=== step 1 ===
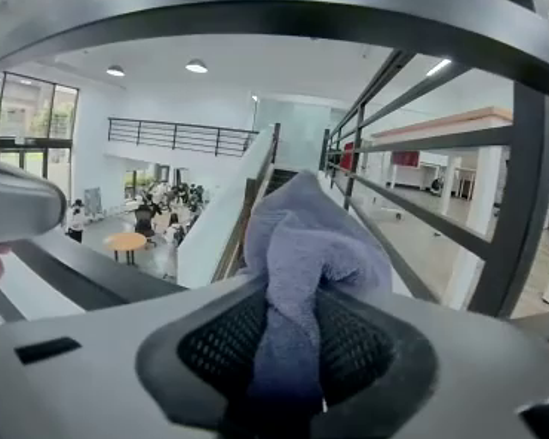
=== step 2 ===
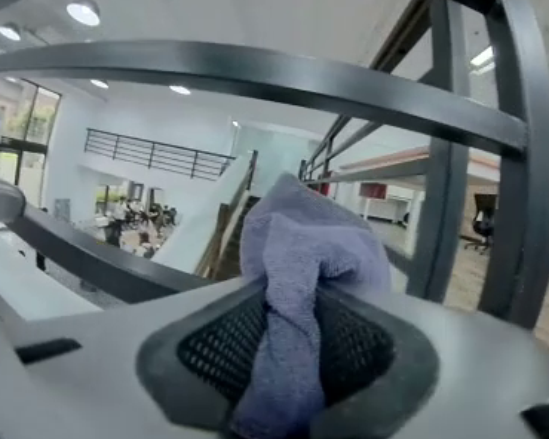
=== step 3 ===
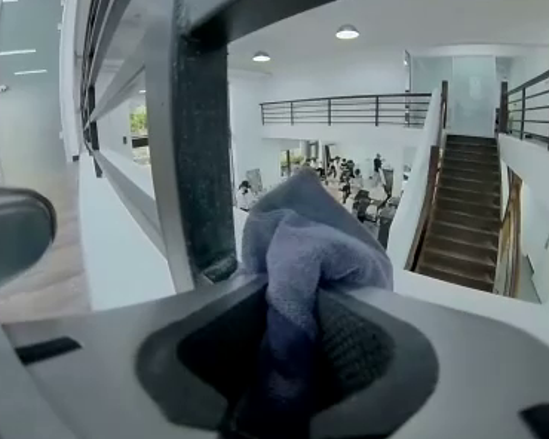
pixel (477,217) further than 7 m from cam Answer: no
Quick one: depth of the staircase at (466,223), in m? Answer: 3.18 m
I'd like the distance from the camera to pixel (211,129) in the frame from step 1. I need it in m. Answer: 6.51 m
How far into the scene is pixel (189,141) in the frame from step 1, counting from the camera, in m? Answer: 6.69 m
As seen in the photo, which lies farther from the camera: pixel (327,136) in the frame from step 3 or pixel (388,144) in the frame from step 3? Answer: pixel (327,136) in the frame from step 3
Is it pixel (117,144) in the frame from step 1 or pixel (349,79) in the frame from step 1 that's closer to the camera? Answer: pixel (349,79) in the frame from step 1
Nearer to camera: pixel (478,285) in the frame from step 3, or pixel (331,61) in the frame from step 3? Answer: pixel (478,285) in the frame from step 3
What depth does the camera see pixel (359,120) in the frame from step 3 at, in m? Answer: 5.89 m
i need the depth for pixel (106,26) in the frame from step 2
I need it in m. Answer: 3.61 m
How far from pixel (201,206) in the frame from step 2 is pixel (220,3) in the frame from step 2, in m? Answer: 3.92 m
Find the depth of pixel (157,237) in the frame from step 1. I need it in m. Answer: 6.62 m
